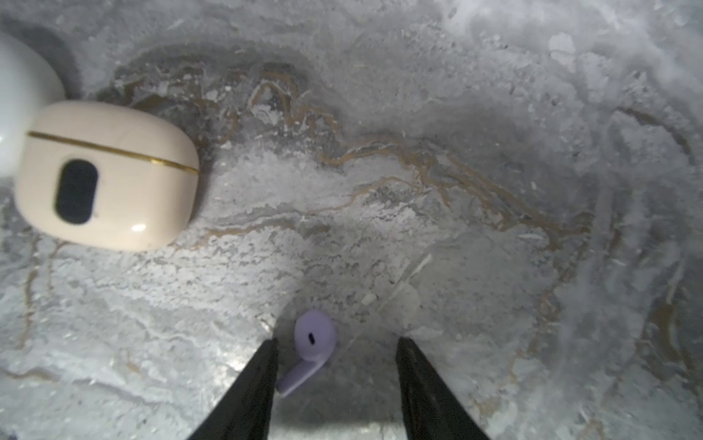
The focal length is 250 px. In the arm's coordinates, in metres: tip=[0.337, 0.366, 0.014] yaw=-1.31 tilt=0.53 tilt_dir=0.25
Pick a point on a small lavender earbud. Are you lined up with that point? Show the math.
Small lavender earbud: at (316, 332)
Spot straight below the gripper: (335, 351)
Offset right in the picture ~ -0.008 m
Offset up in the picture ~ 0.006 m
Picture right, in the arm's axes = (cos(yaw), sin(yaw)) = (cos(-1.31), sin(-1.31)) = (0.258, -0.966)
Picture up, in the arm's axes = (-sin(yaw), cos(yaw)) = (0.966, 0.258)
Move = offset right * picture right + offset up * picture up = -0.008 * (0.258, -0.966) + 0.006 * (0.966, 0.258) = (0.004, 0.009) m
Goal = tip + move = (0.337, 0.366) + (0.004, 0.009) = (0.341, 0.375) m
Length of the move = sqrt(0.004**2 + 0.009**2) = 0.010 m
Lined up (within 0.02 m)? 0.010 < 0.02, so yes
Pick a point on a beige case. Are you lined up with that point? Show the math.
Beige case: at (142, 156)
Spot straight below the gripper: (335, 351)
Offset right in the picture ~ -0.060 m
Offset up in the picture ~ 0.066 m
Picture right, in the arm's axes = (cos(yaw), sin(yaw)) = (cos(-1.31), sin(-1.31)) = (0.258, -0.966)
Picture up, in the arm's axes = (-sin(yaw), cos(yaw)) = (0.966, 0.258)
Move = offset right * picture right + offset up * picture up = -0.060 * (0.258, -0.966) + 0.066 * (0.966, 0.258) = (0.048, 0.075) m
Goal = tip + move = (0.337, 0.366) + (0.048, 0.075) = (0.385, 0.441) m
Length of the move = sqrt(0.048**2 + 0.075**2) = 0.089 m
Lined up (within 0.02 m)? 0.089 >= 0.02, so no
